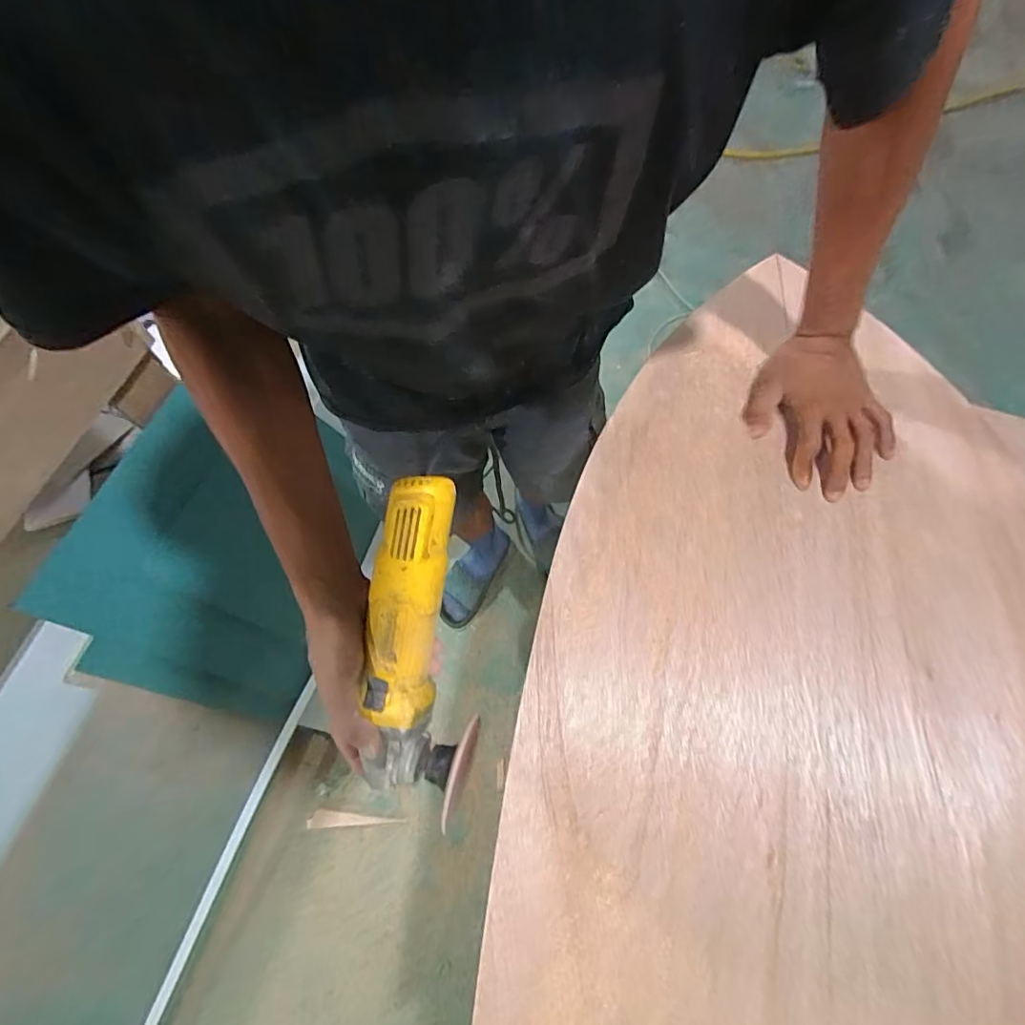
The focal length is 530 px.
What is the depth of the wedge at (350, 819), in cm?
116.1
